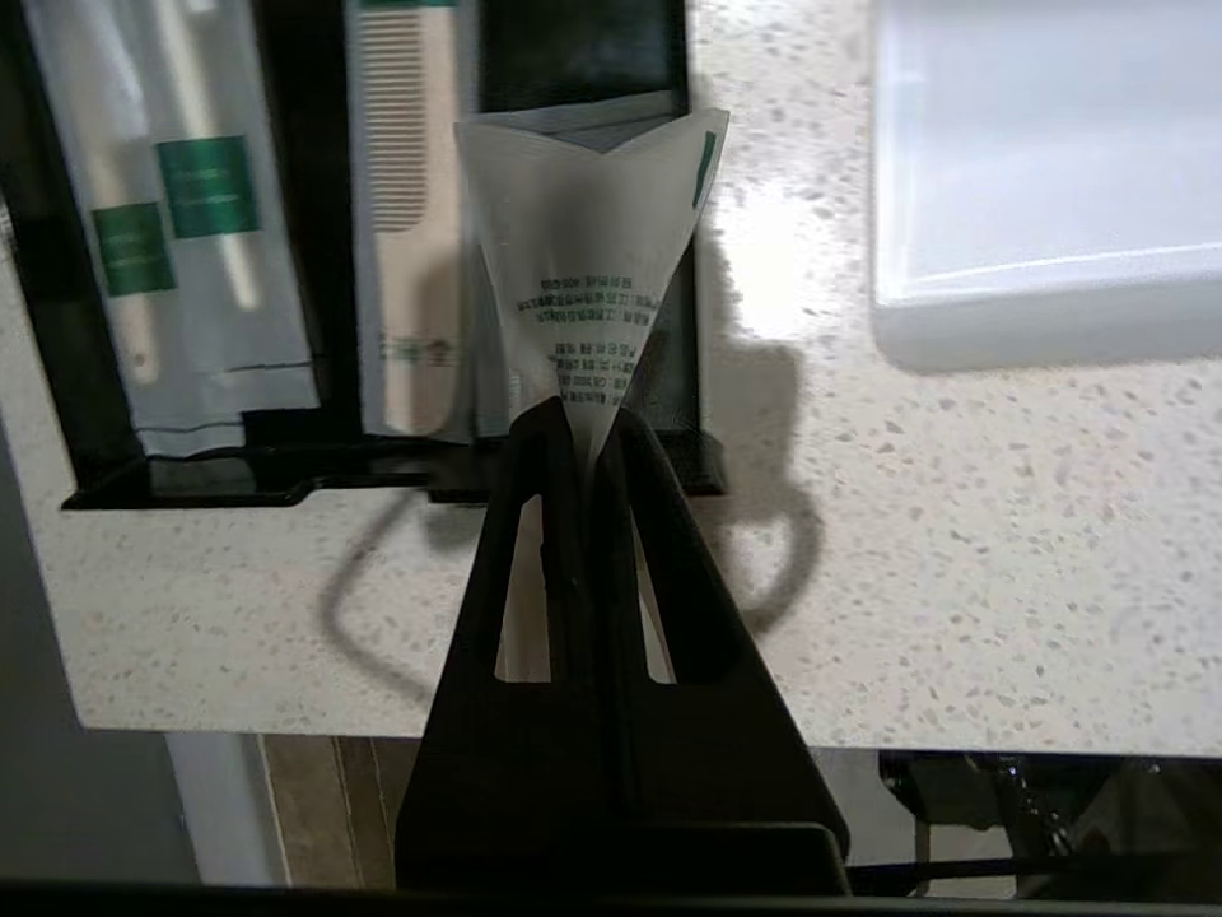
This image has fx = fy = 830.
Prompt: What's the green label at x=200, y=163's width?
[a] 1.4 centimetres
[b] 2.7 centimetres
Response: [b]

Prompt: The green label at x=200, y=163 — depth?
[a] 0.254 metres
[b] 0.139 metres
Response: [a]

